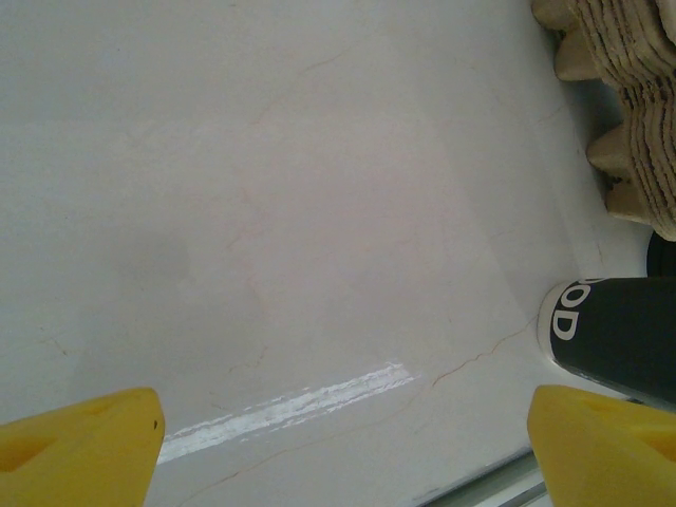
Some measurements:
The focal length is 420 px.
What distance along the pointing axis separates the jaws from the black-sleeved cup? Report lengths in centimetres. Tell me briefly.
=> Approximately 12.4 cm.
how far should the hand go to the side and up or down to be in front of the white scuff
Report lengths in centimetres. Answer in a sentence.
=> Move the gripper 3.1 cm to the left and 9.0 cm down.
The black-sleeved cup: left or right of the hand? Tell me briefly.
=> Right, as far as I can tell.
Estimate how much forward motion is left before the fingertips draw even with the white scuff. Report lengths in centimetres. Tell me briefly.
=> Roughly 8.4 cm ahead of the tips.
